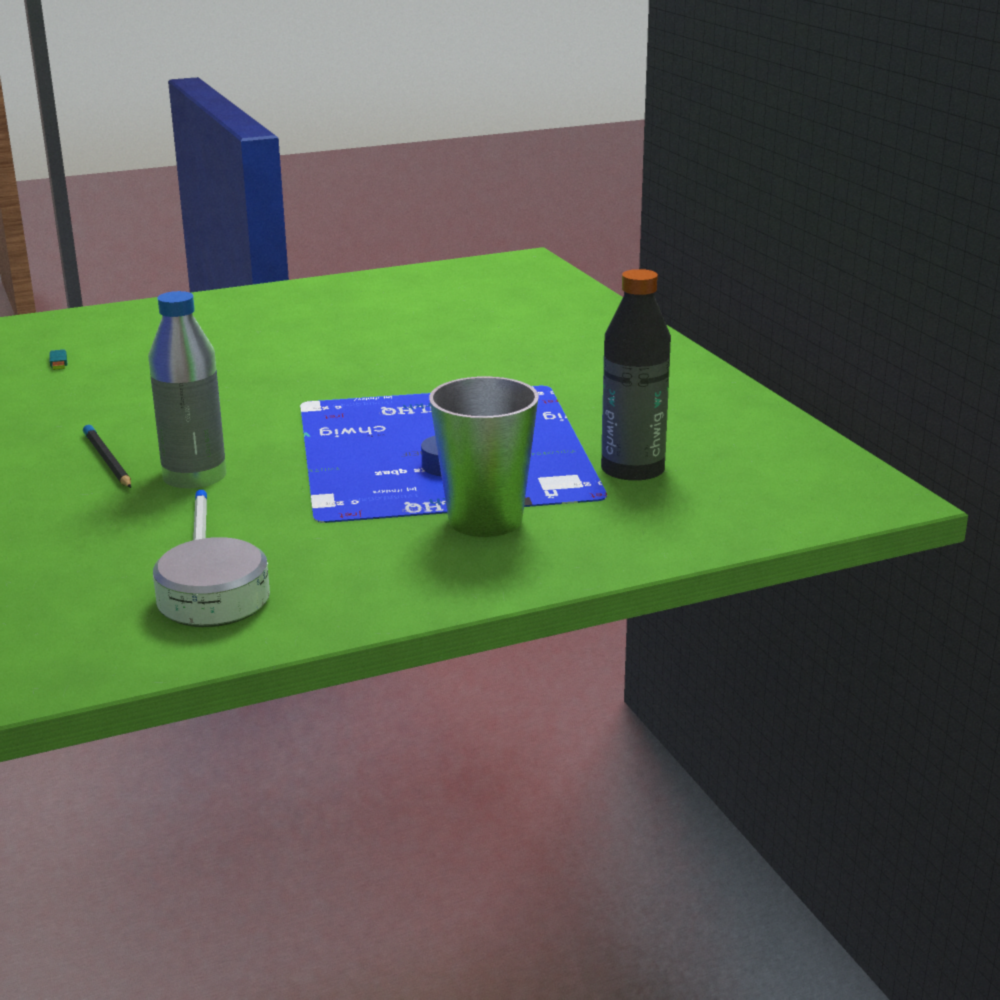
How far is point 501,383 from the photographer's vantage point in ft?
4.04

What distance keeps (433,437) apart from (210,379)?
20.8 cm

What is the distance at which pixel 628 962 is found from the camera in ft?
6.07

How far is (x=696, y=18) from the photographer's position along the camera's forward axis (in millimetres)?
1802

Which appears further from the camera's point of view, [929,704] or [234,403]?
[929,704]

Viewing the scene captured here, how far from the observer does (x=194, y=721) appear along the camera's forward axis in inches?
91.79

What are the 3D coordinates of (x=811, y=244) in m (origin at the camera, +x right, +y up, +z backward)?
(0.350, 0.287, -1.661)

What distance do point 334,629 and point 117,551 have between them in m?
0.23

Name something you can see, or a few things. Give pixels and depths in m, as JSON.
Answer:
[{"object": "pencil", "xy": [200, 515], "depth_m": 1.241}, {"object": "bottle", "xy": [635, 383], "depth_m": 1.277}]

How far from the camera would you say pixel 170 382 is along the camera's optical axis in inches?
49.85

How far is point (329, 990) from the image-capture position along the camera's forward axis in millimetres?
1812

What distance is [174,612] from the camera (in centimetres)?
109.2

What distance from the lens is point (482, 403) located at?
124.0cm

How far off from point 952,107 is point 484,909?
114.8 centimetres

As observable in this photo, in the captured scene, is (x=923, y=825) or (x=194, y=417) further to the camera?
(x=923, y=825)

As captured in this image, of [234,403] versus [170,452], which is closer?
[170,452]

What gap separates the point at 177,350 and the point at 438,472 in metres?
0.25

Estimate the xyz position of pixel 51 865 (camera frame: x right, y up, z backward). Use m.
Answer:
(-0.614, -0.500, -2.025)
